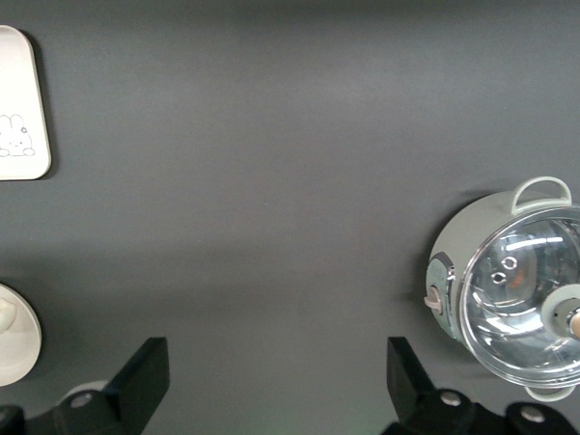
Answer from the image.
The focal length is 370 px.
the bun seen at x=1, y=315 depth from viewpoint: 60.3cm
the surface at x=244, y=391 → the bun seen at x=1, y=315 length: 41.6cm
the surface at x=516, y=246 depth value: 50.8cm
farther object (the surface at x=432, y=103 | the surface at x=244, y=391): the surface at x=244, y=391
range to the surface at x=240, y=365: 64.0cm
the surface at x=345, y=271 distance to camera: 59.6cm
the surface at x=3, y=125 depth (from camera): 57.3cm
